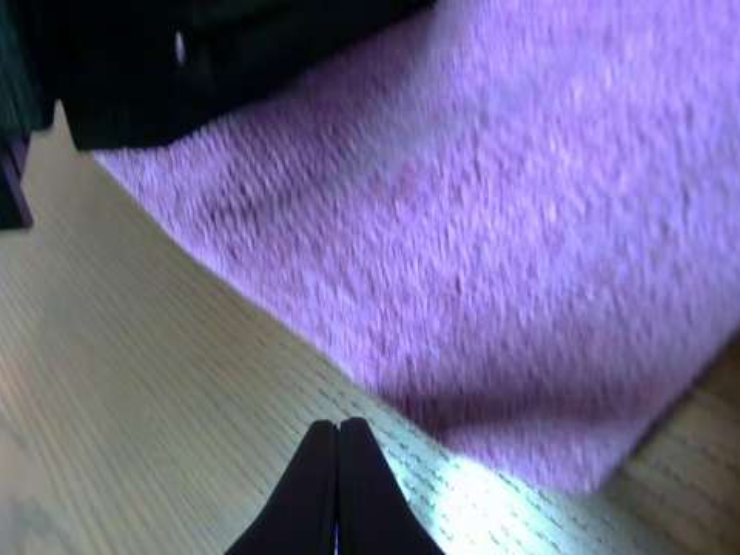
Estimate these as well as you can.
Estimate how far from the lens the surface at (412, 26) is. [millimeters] 114 mm
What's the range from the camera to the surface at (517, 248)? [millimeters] 103 mm
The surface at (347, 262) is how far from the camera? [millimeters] 123 mm
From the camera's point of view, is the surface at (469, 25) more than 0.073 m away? yes
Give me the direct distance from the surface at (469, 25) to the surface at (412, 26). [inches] 0.5 in
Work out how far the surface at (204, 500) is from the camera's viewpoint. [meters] 0.162 m
